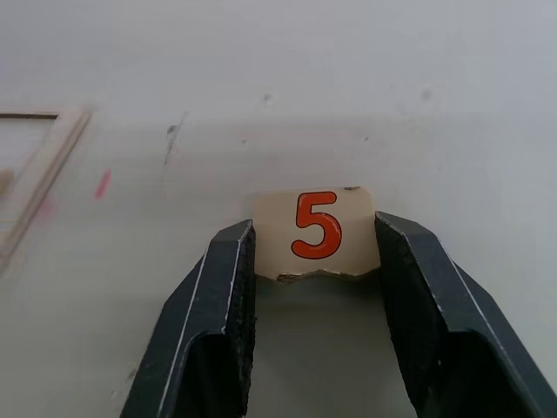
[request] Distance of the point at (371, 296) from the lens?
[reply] 94 millimetres
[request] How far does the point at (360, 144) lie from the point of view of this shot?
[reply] 121 millimetres
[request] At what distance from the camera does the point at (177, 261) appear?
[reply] 100 millimetres
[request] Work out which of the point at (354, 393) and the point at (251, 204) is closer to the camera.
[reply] the point at (354, 393)
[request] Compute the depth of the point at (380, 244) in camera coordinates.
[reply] 92 millimetres
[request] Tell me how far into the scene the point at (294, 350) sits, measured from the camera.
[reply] 85 millimetres
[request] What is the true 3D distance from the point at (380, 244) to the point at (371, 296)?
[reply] 15 millimetres
